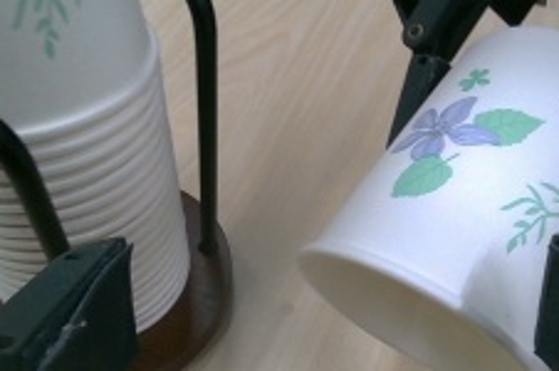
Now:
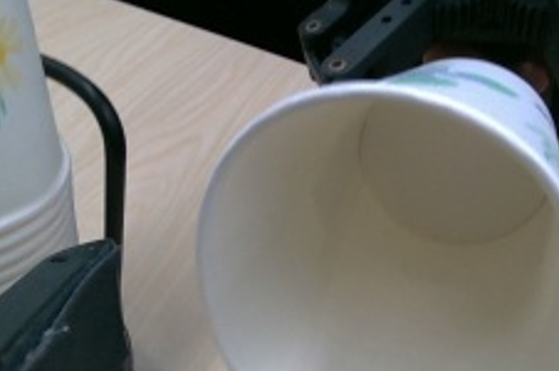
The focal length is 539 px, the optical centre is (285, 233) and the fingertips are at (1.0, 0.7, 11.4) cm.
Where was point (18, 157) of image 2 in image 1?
[102, 34]
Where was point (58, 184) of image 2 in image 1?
[146, 70]
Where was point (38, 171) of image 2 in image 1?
[124, 53]
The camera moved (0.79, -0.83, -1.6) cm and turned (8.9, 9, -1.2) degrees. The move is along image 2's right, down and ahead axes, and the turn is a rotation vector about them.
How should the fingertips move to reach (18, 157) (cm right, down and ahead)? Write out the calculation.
Same point in image 1: (102, 34)
Lens distortion: small
Without the rotation = (102, 34) rotated by (-8.9, -9, 1.2) degrees = (16, 110)
Parallax in y = 110 - 157 = -47 px
Pixels from centre = 110 - 233 = -123 px
Depth = (focal length * move down - pixels from centre * move ahead) / parallax = (539 * (-0.83) - (-123) * (-1.6)) / (-47) = (-447.37 - 196.8) / (-47) = -644.17 / (-47) = 13.7 cm
Right of the camera = (x - centre x) * depth / focal length = (18 - 285) * 13.7 / 539 = -6.8 cm
Down from the camera = (y - centre y) * depth / focal length = (157 - 233) * 13.7 / 539 = -1.9 cm
Offset = (right, down, depth) - fingertips = (-6.8, -1.9, 13.7) - (1.0, 0.7, 11.4) = (-7.8, -2.6, 2.3) cm
Between the fingers? no
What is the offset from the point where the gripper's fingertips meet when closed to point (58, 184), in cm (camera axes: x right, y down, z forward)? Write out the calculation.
Same point in image 1: (146, 70)
Lens distortion: small
Without the rotation = (146, 70) rotated by (-8.9, -9, 1.2) degrees = (60, 148)
Parallax in y = 148 - 184 = -36 px
Pixels from centre = 148 - 233 = -85 px
Depth = (focal length * move down - pixels from centre * move ahead) / parallax = (539 * (-0.83) - (-85) * (-1.6)) / (-36) = (-447.37 - 136) / (-36) = -583.37 / (-36) = 16.2 cm
Right of the camera = (x - centre x) * depth / focal length = (58 - 285) * 16.2 / 539 = -6.8 cm
Down from the camera = (y - centre y) * depth / focal length = (184 - 233) * 16.2 / 539 = -1.5 cm
Offset = (right, down, depth) - fingertips = (-6.8, -1.5, 16.2) - (1.0, 0.7, 11.4) = (-7.8, -2.2, 4.8) cm
Between the fingers? no
